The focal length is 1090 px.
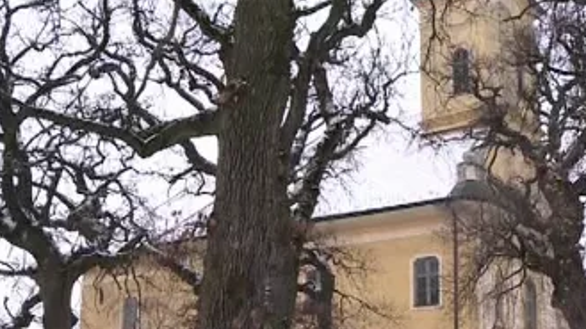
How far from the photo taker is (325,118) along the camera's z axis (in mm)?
21647

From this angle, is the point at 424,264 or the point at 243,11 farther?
the point at 424,264

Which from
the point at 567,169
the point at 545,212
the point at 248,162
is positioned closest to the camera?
the point at 248,162

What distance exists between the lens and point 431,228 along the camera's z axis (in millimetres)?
44326

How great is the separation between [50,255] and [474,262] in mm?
10459

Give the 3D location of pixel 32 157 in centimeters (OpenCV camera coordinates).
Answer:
(-540, -15, 2278)

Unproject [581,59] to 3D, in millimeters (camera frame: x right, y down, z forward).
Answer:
(5015, -1827, 18709)

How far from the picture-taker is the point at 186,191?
909 inches

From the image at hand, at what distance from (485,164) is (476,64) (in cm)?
502

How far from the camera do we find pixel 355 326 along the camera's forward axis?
34.8 metres

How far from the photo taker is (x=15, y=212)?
22796mm

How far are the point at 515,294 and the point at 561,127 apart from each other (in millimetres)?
12222

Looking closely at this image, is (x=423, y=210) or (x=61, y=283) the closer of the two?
(x=61, y=283)

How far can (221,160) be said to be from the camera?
8666 mm

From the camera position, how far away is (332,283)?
94.0ft

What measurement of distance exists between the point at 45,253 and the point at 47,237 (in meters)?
0.35

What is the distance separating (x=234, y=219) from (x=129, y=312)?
43.5m

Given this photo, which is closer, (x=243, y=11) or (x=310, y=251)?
(x=243, y=11)

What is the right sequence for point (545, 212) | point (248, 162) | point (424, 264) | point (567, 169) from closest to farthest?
point (248, 162) → point (567, 169) → point (545, 212) → point (424, 264)

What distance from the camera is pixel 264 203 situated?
333 inches

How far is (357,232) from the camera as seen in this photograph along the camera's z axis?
155 feet

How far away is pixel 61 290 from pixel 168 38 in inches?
502

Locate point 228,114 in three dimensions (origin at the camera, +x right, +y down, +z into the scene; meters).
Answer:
(-0.51, -0.40, 8.70)
